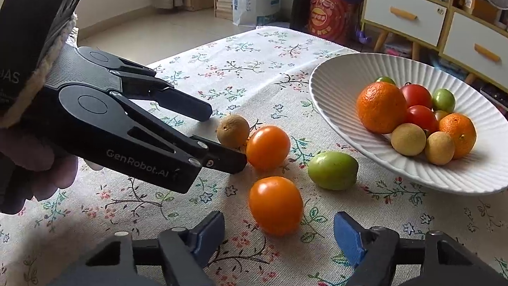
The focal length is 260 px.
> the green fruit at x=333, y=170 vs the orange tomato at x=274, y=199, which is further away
the green fruit
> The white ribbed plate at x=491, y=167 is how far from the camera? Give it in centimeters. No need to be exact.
roughly 16 centimeters
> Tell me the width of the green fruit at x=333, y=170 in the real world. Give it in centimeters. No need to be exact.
roughly 3 centimeters
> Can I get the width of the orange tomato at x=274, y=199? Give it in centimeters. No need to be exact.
roughly 3 centimeters
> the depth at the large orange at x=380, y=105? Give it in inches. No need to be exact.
roughly 7 inches
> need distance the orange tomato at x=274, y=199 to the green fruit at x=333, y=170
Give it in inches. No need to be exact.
roughly 2 inches
